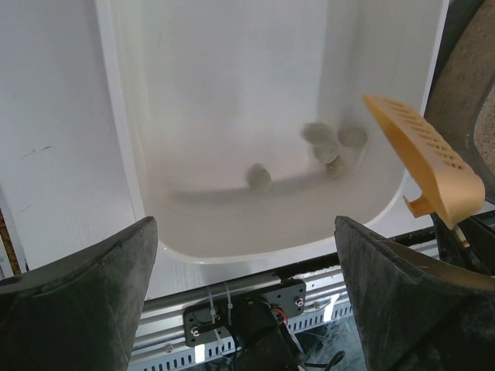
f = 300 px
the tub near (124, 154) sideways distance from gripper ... Left by 9.9 centimetres
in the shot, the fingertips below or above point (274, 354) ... Above
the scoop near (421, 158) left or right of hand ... Right
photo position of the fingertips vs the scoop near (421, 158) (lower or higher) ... Lower
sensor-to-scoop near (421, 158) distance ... 18.5 centimetres
